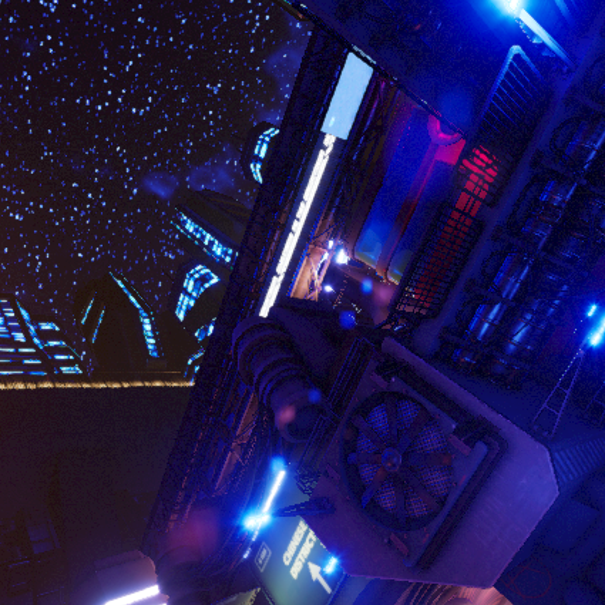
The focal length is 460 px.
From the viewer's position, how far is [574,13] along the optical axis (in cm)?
1362

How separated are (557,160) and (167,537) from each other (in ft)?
102

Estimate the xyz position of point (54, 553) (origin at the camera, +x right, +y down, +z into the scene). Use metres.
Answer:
(-39.31, 40.07, 70.16)

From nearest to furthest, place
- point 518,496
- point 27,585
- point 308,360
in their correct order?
point 518,496 < point 308,360 < point 27,585

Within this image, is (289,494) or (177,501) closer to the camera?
(289,494)

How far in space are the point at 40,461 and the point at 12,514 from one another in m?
11.2

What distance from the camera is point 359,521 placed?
13514 mm

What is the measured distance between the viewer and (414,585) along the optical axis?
870 inches

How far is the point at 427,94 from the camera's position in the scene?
17480 mm

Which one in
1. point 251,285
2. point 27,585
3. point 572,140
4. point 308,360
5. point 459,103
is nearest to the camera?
point 572,140

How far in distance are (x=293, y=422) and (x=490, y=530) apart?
10.5 meters

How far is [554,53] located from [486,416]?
27.9 ft

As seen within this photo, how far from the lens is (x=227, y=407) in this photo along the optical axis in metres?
53.4

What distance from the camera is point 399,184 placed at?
40.8 m

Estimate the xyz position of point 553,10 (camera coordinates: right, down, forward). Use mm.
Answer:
(6597, -7511, 12674)

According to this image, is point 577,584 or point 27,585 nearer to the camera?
point 577,584

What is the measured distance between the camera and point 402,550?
36.6 feet

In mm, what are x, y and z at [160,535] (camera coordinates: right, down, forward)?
(-20074, 33190, 61854)

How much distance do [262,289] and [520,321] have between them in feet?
126

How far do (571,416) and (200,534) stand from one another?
85.9 feet

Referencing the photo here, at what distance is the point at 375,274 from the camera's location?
68.8 metres

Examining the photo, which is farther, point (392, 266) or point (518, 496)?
point (392, 266)

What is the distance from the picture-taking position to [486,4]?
15.1m
